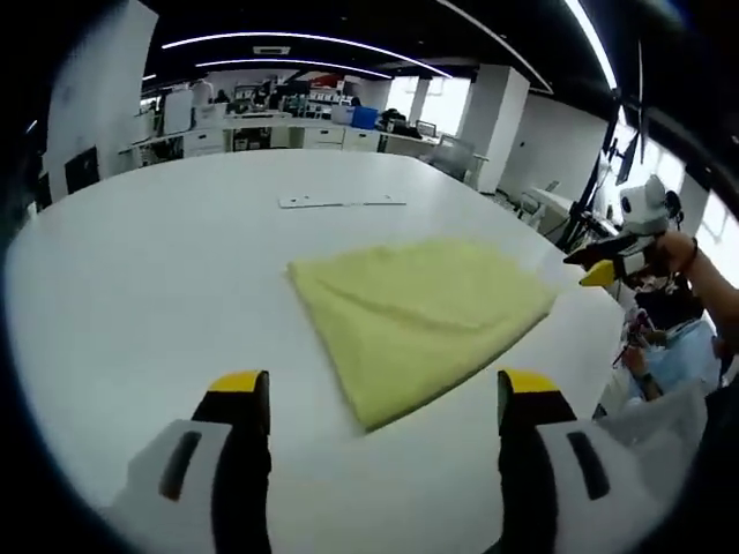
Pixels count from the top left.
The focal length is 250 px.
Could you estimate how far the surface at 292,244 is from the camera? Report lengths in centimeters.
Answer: 35.3
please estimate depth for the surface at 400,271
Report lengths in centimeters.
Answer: 34.2
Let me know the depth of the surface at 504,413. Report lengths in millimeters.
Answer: 80
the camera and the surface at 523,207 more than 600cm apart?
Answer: no
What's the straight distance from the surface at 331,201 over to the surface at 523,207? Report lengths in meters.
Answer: 2.880
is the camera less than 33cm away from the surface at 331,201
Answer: no
